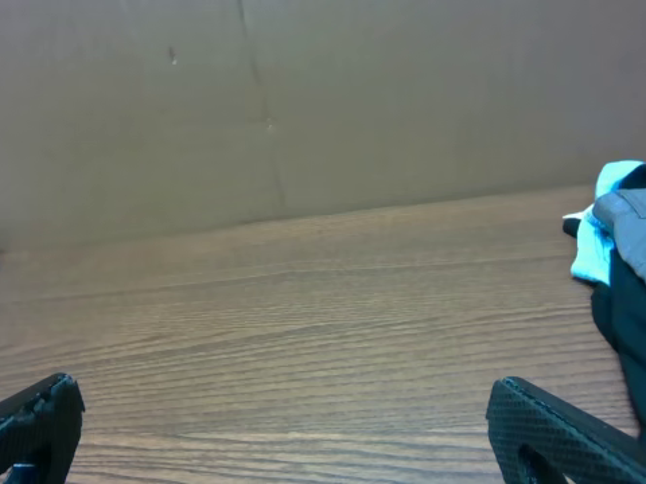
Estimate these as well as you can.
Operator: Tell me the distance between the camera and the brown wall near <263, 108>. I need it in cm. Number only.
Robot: 57.6
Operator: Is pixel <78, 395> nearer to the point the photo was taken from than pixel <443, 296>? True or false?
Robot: True
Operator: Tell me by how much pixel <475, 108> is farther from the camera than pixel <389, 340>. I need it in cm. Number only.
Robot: 18.8
